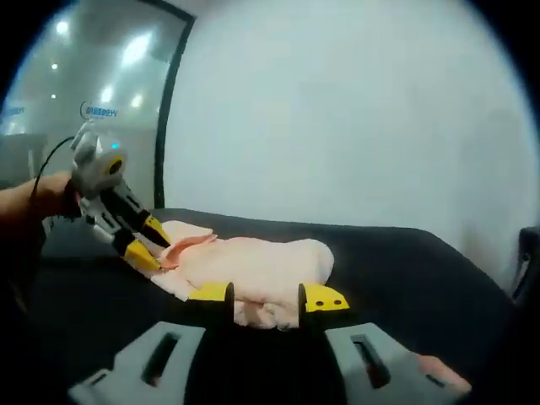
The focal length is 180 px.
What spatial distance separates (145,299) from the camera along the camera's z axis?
0.14 meters

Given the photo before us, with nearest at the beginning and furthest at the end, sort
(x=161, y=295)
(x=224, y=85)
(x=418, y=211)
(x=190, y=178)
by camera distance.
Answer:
1. (x=161, y=295)
2. (x=418, y=211)
3. (x=224, y=85)
4. (x=190, y=178)

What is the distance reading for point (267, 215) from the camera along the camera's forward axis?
0.64 meters

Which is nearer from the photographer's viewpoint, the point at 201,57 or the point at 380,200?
the point at 380,200

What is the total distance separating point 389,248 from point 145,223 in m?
0.43

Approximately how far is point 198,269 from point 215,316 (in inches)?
4.86

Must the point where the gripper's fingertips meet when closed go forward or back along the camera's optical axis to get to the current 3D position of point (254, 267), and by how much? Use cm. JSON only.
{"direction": "forward", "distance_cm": 5.2}

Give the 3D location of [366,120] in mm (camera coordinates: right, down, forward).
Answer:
(300, -252, 449)

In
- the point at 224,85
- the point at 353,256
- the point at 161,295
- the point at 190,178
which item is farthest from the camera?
the point at 190,178

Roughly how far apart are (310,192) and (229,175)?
33.2 centimetres

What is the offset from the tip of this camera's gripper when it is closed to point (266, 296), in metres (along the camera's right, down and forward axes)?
(-0.014, 0.024, 0.006)

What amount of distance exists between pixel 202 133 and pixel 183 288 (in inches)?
29.66

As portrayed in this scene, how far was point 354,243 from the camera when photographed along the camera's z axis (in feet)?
1.12

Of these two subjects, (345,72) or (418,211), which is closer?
(418,211)

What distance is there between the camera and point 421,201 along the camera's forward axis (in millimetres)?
395

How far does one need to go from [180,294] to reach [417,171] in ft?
2.03

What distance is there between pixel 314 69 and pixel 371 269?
640 mm

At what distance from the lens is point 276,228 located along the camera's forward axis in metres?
0.50

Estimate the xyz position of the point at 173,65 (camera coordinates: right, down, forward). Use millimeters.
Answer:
(-658, -935, 811)

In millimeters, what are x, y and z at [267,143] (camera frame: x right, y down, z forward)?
(-6, -206, 608)

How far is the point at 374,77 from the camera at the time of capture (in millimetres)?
406

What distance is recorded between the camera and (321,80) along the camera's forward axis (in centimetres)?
49.3

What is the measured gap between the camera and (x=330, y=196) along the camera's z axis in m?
0.53

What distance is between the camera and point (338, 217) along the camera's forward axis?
1.724 feet

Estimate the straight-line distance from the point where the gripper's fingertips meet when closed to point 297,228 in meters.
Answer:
0.37

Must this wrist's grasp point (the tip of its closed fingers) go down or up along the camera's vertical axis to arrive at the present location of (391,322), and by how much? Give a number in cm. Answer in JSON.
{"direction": "down", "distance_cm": 5.7}

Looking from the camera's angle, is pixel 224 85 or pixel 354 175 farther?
pixel 224 85
